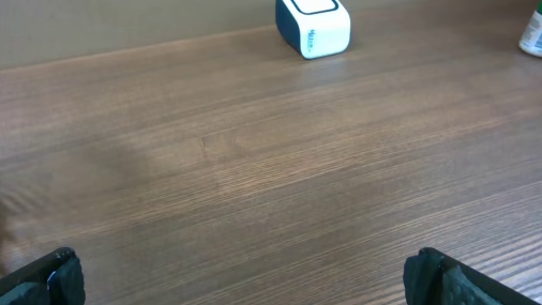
* **the spot at pixel (117, 272) depth (from camera):** 27.5 centimeters
* **depth order the spot at pixel (499, 9) vs the spot at pixel (541, 150) - farther:** the spot at pixel (499, 9)
* **the spot at pixel (390, 149) distance to camera:** 39.3 centimeters
* **the spot at pixel (61, 150) observed depth:** 38.1 centimeters
* **farther from lens, the spot at pixel (144, 216) or the spot at pixel (221, 288):** the spot at pixel (144, 216)
* **real distance the spot at pixel (541, 150) to the spot at pixel (144, 216):** 42.5 centimeters
* **Distance (the spot at pixel (499, 9), the spot at pixel (221, 288)):** 77.7 centimeters
